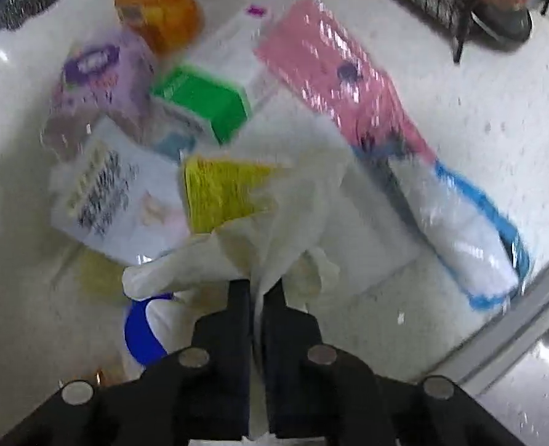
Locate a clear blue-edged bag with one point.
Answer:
[465,232]

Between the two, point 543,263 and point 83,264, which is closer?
point 543,263

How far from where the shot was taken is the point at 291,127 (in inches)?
10.30

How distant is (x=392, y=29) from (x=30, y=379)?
0.426m

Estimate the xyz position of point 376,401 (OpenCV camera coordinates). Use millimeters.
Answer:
(20, 35, 66)

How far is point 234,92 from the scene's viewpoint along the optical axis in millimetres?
249

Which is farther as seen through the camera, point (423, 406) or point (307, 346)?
point (307, 346)

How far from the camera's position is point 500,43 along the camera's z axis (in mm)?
283

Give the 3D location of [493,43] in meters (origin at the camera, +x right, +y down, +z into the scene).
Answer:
(0.213, -0.164, 0.283)

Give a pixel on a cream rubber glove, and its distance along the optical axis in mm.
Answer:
(250,238), 127 mm

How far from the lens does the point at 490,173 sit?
0.795 ft

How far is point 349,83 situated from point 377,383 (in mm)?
223

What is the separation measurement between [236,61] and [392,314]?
215 mm

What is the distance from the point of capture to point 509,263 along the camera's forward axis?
0.207m

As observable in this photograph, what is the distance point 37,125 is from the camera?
312 mm

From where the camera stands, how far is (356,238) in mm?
235

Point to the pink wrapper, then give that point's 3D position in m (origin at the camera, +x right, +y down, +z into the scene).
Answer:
(330, 66), at (0.041, -0.113, 0.253)

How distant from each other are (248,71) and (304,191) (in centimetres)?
16.8

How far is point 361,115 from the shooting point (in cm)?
24.6

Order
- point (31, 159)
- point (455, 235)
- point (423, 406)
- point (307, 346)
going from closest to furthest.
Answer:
point (423, 406) < point (307, 346) < point (455, 235) < point (31, 159)
